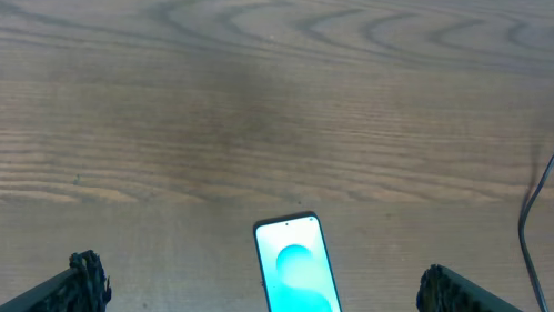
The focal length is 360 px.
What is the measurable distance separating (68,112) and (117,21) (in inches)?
5.43

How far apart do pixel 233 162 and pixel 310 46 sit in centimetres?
20.0

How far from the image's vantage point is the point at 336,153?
449 millimetres

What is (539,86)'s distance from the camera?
1.801 feet

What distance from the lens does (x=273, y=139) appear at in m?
0.441

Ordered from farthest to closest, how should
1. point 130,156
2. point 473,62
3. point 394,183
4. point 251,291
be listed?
1. point 473,62
2. point 394,183
3. point 130,156
4. point 251,291

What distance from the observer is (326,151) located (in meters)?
0.448

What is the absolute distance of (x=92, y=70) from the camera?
42.7 centimetres

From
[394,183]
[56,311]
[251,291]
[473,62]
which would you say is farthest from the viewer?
[473,62]

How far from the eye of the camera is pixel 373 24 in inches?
20.89

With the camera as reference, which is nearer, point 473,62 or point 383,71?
point 383,71

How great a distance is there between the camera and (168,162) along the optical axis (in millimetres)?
407

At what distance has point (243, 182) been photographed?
41.5 cm

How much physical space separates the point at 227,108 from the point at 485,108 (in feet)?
1.188

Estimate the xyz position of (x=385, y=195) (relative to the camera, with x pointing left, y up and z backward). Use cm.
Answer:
(-13.1, -4.9, -44.3)

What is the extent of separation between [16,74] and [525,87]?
27.02 inches

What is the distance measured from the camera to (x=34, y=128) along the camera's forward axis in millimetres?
391

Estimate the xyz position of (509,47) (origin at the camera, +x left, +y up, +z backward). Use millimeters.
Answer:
(-356, 167, -565)

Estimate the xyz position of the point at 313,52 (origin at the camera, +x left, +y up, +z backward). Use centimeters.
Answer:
(-4.9, 14.1, -49.5)

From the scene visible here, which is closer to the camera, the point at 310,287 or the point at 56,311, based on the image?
the point at 56,311

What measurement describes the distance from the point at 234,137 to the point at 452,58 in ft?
1.135

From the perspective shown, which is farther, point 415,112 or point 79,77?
point 415,112

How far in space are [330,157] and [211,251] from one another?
7.09 inches
